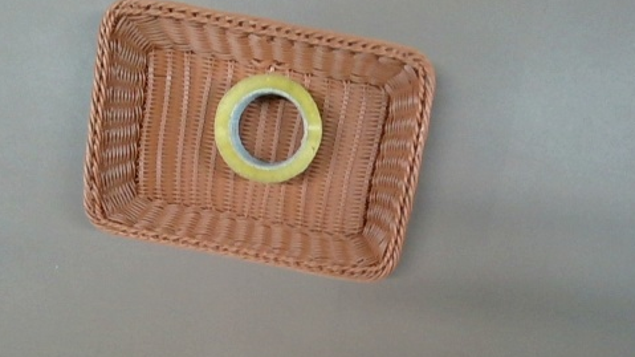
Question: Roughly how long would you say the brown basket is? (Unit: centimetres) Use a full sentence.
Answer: In real life, the brown basket is about 34.2 centimeters long.

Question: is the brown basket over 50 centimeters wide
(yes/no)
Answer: no

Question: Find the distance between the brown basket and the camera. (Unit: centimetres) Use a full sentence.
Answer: The distance between the lens and the brown basket is 60.5 centimeters.

